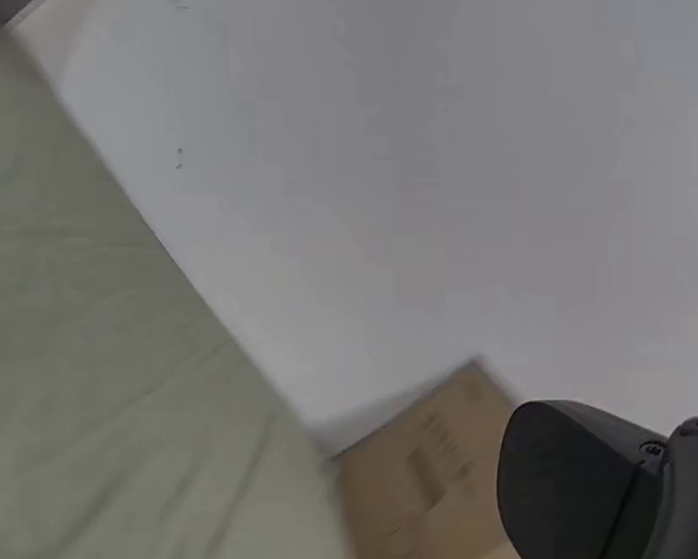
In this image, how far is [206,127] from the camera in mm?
1089

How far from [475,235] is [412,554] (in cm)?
77.9

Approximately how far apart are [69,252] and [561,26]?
4.425 ft

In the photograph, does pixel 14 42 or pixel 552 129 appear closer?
pixel 14 42

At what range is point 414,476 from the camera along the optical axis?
110.2 cm

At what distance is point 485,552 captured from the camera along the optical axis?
802 millimetres

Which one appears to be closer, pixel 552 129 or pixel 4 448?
pixel 4 448

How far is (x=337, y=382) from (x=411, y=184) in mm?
555

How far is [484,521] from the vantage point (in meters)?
0.87

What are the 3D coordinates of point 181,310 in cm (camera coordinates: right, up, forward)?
(-35.0, -7.3, 98.1)

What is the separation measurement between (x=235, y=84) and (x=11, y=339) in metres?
0.86

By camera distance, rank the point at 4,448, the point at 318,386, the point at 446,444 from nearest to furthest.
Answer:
the point at 4,448
the point at 446,444
the point at 318,386

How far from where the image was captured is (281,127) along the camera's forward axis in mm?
1119

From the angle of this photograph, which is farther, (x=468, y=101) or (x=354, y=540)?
(x=468, y=101)

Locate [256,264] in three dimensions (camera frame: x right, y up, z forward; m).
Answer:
(-0.230, 0.035, 1.186)

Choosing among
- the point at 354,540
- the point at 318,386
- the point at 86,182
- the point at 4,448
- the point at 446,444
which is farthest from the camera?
the point at 318,386

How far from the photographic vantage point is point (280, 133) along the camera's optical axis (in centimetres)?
112.1

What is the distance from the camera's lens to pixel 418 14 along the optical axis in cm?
110.5

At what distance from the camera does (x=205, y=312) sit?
1.14 m

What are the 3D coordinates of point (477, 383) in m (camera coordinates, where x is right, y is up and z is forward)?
(0.349, -0.284, 1.275)

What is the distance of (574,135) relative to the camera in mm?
1245

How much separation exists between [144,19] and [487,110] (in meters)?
0.92

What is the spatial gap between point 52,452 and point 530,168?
48.82 inches
